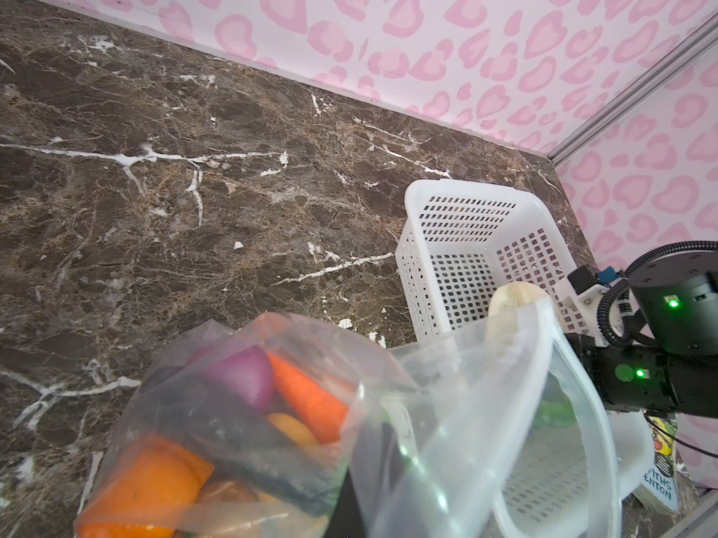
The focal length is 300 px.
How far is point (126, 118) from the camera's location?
0.36 metres

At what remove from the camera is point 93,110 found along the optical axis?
347mm

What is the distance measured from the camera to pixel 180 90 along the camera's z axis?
1.315 ft

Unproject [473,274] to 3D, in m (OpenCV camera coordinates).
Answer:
(0.183, 0.008, 0.473)

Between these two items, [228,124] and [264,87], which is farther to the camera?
[264,87]

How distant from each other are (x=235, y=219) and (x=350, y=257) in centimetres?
14.5

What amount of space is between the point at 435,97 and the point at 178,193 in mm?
498

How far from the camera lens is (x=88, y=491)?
23.4 centimetres

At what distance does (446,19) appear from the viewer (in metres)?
0.48

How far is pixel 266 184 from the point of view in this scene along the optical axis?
15.61 inches

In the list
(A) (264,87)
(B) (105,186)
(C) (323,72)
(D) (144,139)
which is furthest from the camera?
(C) (323,72)

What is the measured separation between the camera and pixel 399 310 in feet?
1.31

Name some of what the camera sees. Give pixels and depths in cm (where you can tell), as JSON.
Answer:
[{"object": "carrot", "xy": [309, 400]}, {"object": "zipper", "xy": [593, 409]}, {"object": "clear zip-top bag", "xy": [467, 419]}, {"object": "basket", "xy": [458, 195], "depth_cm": 38.4}, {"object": "purple onion", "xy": [242, 375]}]

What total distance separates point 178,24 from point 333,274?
1.331 ft

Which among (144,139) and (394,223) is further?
(394,223)

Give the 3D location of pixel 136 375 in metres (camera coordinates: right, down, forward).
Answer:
(-0.191, 0.086, 0.271)

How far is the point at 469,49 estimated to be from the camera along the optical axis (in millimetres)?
523

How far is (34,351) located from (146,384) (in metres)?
0.09
